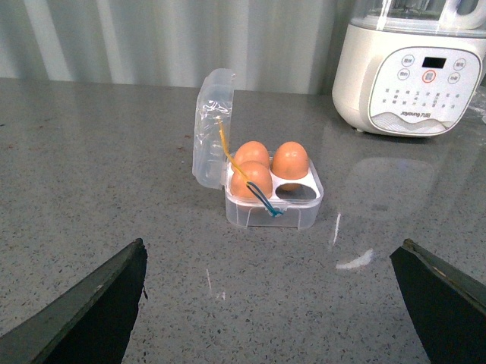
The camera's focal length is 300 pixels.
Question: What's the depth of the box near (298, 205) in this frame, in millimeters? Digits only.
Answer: 289

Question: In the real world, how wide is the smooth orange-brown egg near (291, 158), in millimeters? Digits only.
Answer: 38

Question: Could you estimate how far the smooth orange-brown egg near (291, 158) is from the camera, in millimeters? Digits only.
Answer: 323

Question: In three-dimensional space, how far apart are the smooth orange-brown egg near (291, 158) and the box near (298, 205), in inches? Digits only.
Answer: 2.3

